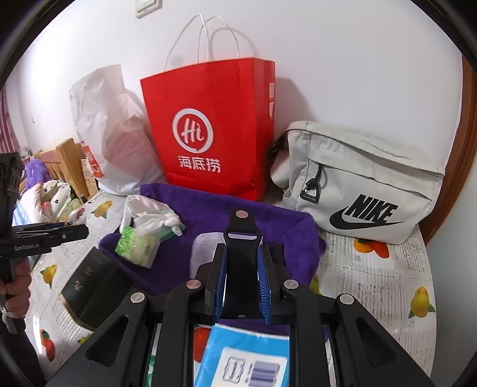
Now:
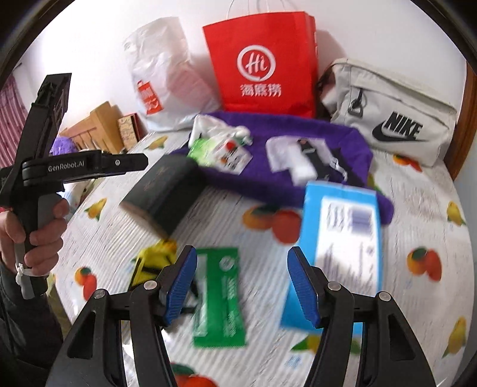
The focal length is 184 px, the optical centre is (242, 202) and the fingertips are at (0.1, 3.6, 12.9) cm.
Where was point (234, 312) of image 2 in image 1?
out of view
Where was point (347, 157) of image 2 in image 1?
[290, 258]
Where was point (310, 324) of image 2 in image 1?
out of view
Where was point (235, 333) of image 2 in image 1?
out of view
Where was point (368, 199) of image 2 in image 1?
[283, 349]
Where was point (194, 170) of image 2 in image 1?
[117, 272]
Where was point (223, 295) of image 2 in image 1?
out of view
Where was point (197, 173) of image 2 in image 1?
[120, 275]
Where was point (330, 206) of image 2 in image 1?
[230, 359]
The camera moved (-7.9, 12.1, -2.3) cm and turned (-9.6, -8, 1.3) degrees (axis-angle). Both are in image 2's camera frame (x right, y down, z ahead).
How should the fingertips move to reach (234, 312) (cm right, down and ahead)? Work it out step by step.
In image 1: out of view, so can't triangulate
Depth by eye ≈ 17.1 cm
Right of the camera ≈ -0.9 cm
Down from the camera ≈ 11.8 cm
From the fingertips = (right, down, depth) − fingertips = (-0.9, 11.8, 17.1) − (0.1, 3.6, 12.9) = (-1.0, 8.2, 4.2) cm
Between the fingers? no
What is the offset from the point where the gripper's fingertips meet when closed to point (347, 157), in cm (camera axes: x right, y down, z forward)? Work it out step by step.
In image 1: (290, 258)
Lens distortion: too large to triangulate
Depth by eye ≈ 27.8 cm
Right of the camera ≈ 18.4 cm
Down from the camera ≈ -7.8 cm
From the fingertips = (right, down, depth) − fingertips = (18.4, -7.8, 27.8) − (0.1, 3.6, 12.9) = (18.3, -11.4, 14.9) cm
Between the fingers? no
